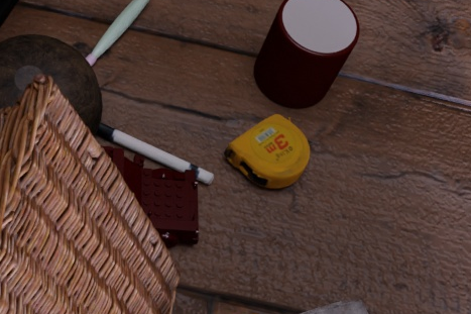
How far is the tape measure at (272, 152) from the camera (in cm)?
81.3
